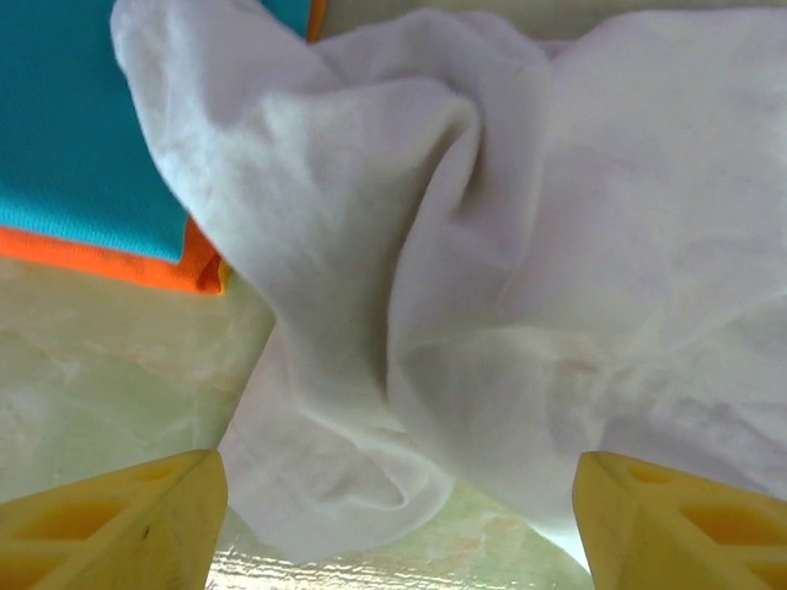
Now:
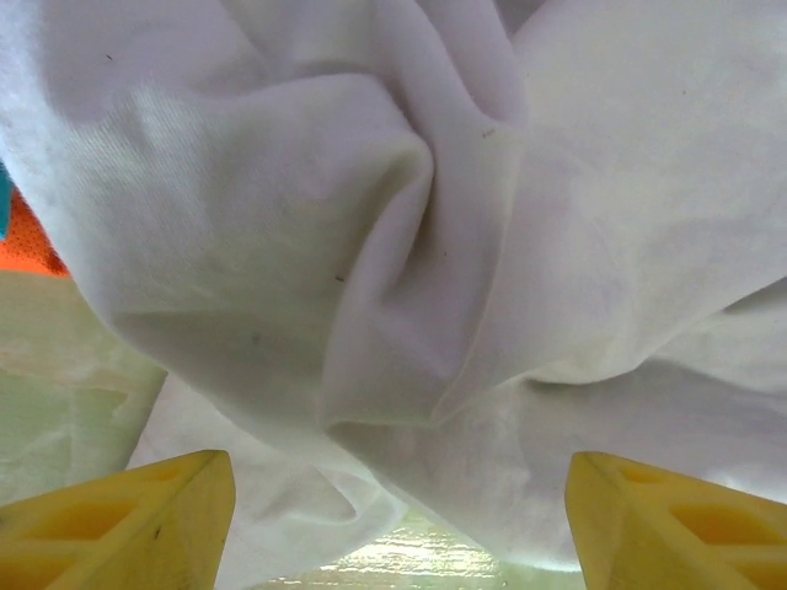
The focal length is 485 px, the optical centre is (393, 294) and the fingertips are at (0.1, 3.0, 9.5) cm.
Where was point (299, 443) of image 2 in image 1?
[357, 429]
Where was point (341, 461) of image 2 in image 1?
[392, 444]
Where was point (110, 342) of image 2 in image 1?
[226, 349]
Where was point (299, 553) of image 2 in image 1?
[356, 533]
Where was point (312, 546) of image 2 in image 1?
[367, 527]
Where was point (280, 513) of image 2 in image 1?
[341, 495]
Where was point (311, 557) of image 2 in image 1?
[366, 537]
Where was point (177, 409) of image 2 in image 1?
[259, 402]
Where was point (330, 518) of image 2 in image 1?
[381, 502]
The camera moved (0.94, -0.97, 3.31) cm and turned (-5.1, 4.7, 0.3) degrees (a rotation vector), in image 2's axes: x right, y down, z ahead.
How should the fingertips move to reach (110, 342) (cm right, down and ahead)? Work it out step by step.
In image 1: (226, 349)
Lens distortion: small
With the camera's turn undone = (226, 349) rotated by (5.1, -4.7, -0.3) degrees = (181, 308)
Disparity in x = 181 - 110 = 71 px
Pixels from centre = 181 - 393 = -212 px
Depth = (focal length × move right - pixels from centre × move ahead) / disparity = (485 × 0.94 - (-212) × 3.31) / 71 = (455.9 - (-701.72)) / 71 = 1157.62 / 71 = 16.3 cm
Right of the camera = (x - centre x) × depth / focal length = (110 - 393) × 16.3 / 485 = -9.5 cm
Down from the camera = (y - centre y) × depth / focal length = (342 - 294) × 16.3 / 485 = 1.6 cm
Offset = (right, down, depth) - fingertips = (-9.5, 1.6, 16.3) - (0.1, 3.0, 9.5) = (-9.6, -1.4, 6.8) cm
Between the fingers? no
